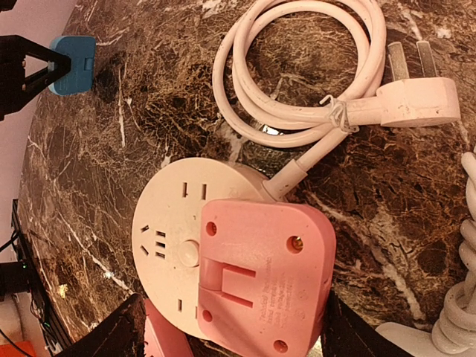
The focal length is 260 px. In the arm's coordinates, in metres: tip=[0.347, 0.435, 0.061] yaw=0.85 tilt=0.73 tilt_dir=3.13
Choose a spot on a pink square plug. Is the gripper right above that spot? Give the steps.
Pink square plug: pixel (264, 279)
Where the gripper would land: (232, 308)
Gap right in the picture: about 0.014 m
Gap up in the picture: about 0.015 m
Picture right, in the arm's axes = (cos(yaw), sin(yaw)) = (cos(0.85), sin(0.85)) = (0.660, 0.751)
Picture up, in the arm's axes = (-sin(yaw), cos(yaw)) = (-0.751, 0.660)
Move = gap right * picture right + gap up * picture up = 0.014 * (0.660, 0.751) + 0.015 * (-0.751, 0.660) = (-0.002, 0.020) m
New position = tip + move = (0.347, 0.435) + (-0.002, 0.020) = (0.345, 0.455) m
Distance to move = sqrt((-0.002)^2 + 0.020^2) = 0.02010 m
Lined up (within 0.02 m)? 0.02010 >= 0.02, so no
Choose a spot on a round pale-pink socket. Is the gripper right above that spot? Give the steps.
Round pale-pink socket: pixel (175, 219)
Where the gripper would land: (232, 308)
Gap right in the picture: about -0.044 m
Gap up in the picture: about 0.033 m
Picture right, in the arm's axes = (cos(yaw), sin(yaw)) = (cos(0.85), sin(0.85)) = (0.660, 0.751)
Picture up, in the arm's axes = (-sin(yaw), cos(yaw)) = (-0.751, 0.660)
Move = gap right * picture right + gap up * picture up = -0.044 * (0.660, 0.751) + 0.033 * (-0.751, 0.660) = (-0.054, -0.011) m
New position = tip + move = (0.347, 0.435) + (-0.054, -0.011) = (0.293, 0.424) m
Distance to move = sqrt((-0.054)^2 + (-0.011)^2) = 0.055 m
Lined up (within 0.02 m)? 0.055 >= 0.02, so no
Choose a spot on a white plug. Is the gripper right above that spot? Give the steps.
White plug: pixel (416, 100)
Where the gripper would land: (232, 308)
Gap right in the picture: about 0.072 m
Gap up in the picture: about 0.078 m
Picture right, in the arm's axes = (cos(yaw), sin(yaw)) = (cos(0.85), sin(0.85)) = (0.660, 0.751)
Picture up, in the arm's axes = (-sin(yaw), cos(yaw)) = (-0.751, 0.660)
Move = gap right * picture right + gap up * picture up = 0.072 * (0.660, 0.751) + 0.078 * (-0.751, 0.660) = (-0.011, 0.106) m
New position = tip + move = (0.347, 0.435) + (-0.011, 0.106) = (0.336, 0.541) m
Distance to move = sqrt((-0.011)^2 + 0.106^2) = 0.107 m
Lined up (within 0.02 m)? 0.107 >= 0.02, so no
